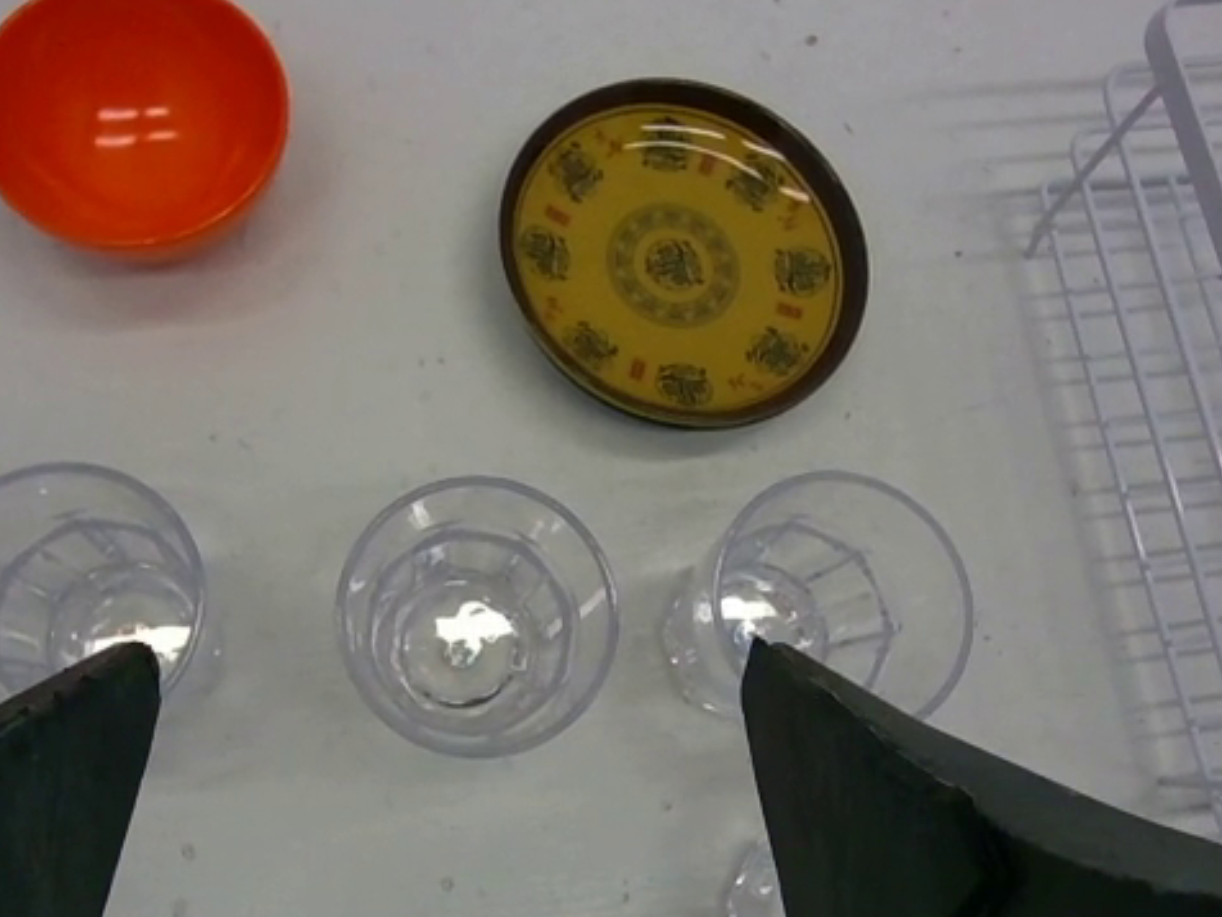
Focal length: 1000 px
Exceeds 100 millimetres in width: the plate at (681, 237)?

yes

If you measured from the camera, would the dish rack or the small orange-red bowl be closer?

the small orange-red bowl

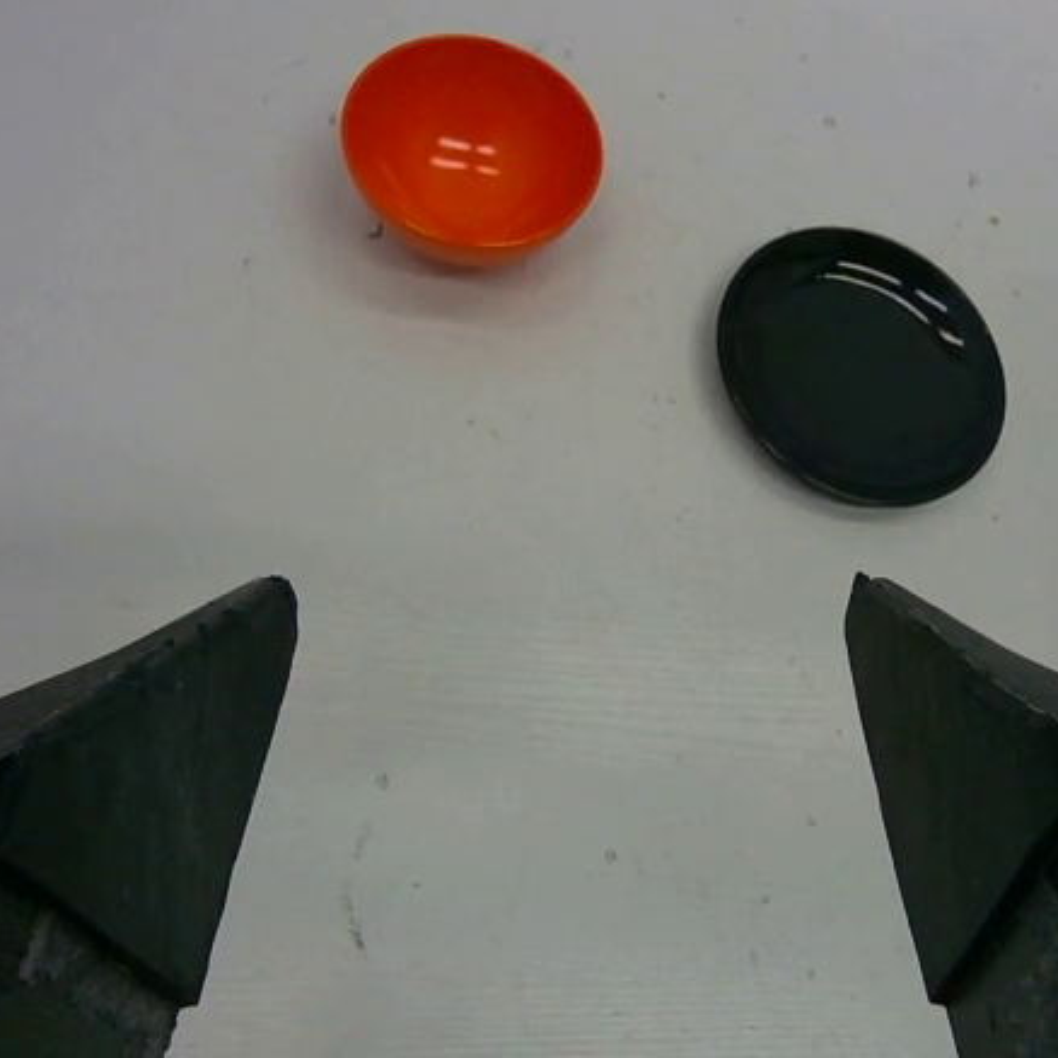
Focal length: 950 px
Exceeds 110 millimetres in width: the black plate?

yes

